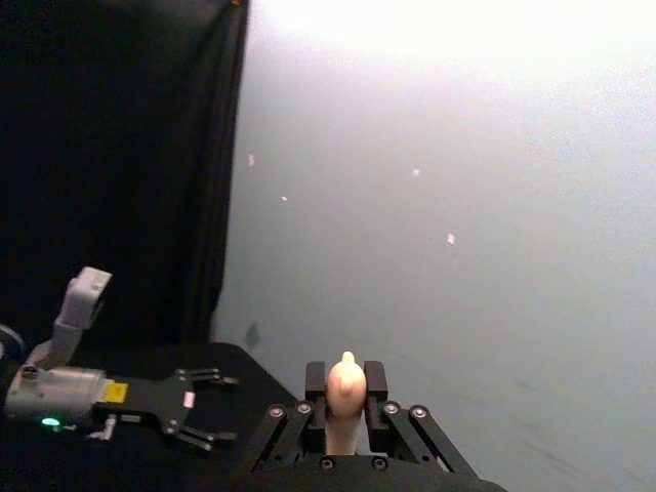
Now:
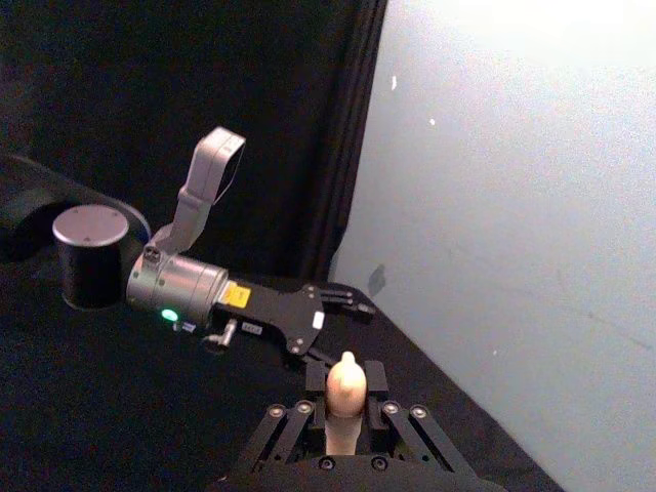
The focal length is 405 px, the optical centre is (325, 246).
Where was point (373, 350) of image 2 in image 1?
[250, 404]
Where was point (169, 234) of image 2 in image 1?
[46, 354]
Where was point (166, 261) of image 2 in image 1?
[44, 376]
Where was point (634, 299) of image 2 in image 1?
[423, 342]
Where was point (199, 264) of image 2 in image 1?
[77, 371]
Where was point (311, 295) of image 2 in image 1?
[181, 378]
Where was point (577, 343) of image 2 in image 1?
[395, 378]
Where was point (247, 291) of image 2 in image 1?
[124, 386]
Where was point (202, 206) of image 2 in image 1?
[76, 331]
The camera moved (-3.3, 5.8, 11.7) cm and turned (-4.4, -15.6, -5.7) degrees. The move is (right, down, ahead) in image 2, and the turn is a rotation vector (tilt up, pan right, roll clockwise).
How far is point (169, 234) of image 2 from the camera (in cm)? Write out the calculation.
In image 1: (46, 354)
Lens distortion: small
Corrected for the turn = (46, 354) rotated by (4.4, 15.6, 5.7) degrees = (182, 290)
Disparity in y = 290 − 234 = 56 px
Pixels from centre = 290 − 246 = 44 px
Depth = (focal length × move down − pixels from centre × move ahead) / disparity = (405 × 5.8 − 44 × 11.7) / 56 = (2349 − 514.8) / 56 = 1834.2 / 56 = 32.8 cm
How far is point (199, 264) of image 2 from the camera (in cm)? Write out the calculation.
In image 1: (77, 371)
Lens distortion: small
Corrected for the turn = (77, 371) rotated by (4.4, 15.6, 5.7) degrees = (205, 309)
Disparity in y = 309 − 264 = 45 px
Pixels from centre = 309 − 246 = 63 px
Depth = (focal length × move down − pixels from centre × move ahead) / disparity = (405 × 5.8 − 63 × 11.7) / 45 = (2349 − 737.1) / 45 = 1611.9 / 45 = 35.8 cm
